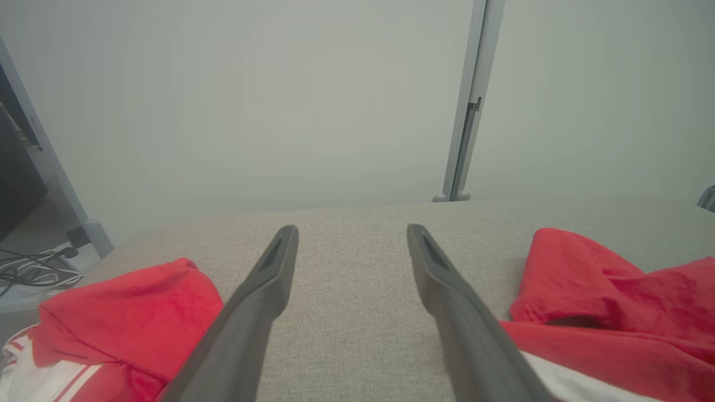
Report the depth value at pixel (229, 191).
28.0 in
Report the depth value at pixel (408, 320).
10.4 in
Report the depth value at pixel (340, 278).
12.3 in
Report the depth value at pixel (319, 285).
12.0 in
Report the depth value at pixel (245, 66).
23.1 in
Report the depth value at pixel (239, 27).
21.7 in
